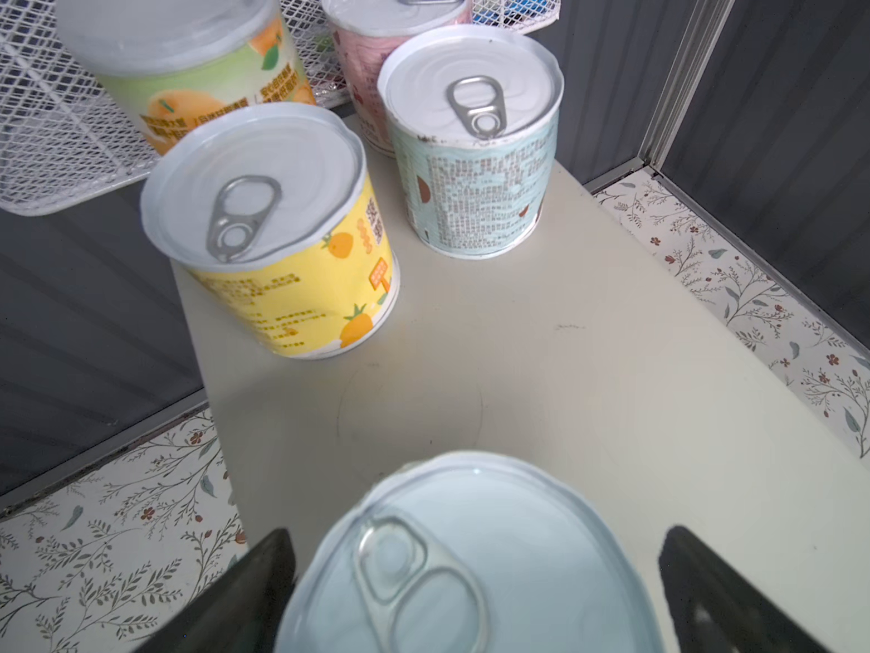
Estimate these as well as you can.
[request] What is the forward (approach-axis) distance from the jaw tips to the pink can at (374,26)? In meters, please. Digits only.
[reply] 0.152
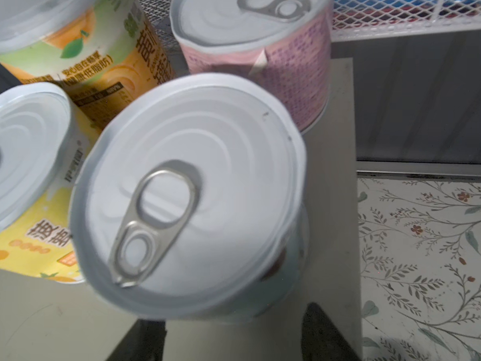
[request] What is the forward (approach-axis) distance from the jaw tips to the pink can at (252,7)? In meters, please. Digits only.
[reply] 0.069
